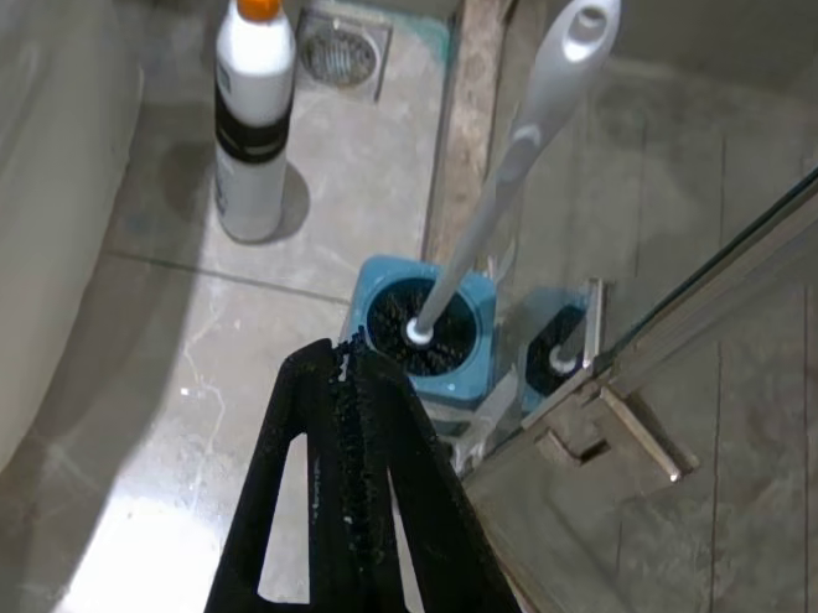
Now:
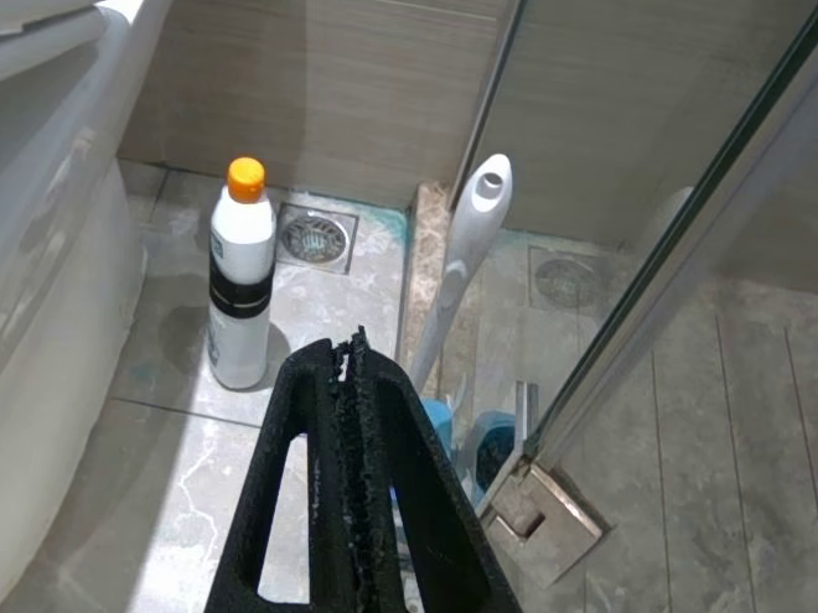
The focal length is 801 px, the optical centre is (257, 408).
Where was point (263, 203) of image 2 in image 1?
[278, 23]
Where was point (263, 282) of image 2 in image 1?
[278, 124]
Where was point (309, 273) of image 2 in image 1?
[332, 100]
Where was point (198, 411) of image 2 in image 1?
[205, 268]
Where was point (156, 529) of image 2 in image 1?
[160, 404]
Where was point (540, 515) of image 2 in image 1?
[604, 443]
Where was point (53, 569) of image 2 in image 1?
[47, 447]
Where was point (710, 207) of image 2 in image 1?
out of view
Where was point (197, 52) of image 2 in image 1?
out of view
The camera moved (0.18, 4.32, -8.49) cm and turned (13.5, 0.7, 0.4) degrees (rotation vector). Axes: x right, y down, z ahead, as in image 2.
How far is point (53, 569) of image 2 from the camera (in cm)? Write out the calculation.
Same point in image 1: (47, 447)
Lens distortion: small
With the camera's turn undone = (47, 447) rotated by (-13.5, -0.7, -0.4) degrees = (29, 644)
Disparity in y = 644 - 569 = 75 px
Pixels from centre = 644 - 408 = 236 px
Depth = (focal length * move down - pixels from centre * move ahead) / disparity = (801 * 4.32 - 236 * (-8.49)) / 75 = (3460.32 - (-2003.64)) / 75 = 5463.96 / 75 = 72.9 cm
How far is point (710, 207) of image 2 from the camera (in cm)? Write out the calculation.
Same point in image 1: out of view, so can't triangulate
Estimated depth ≈ 30.2 cm
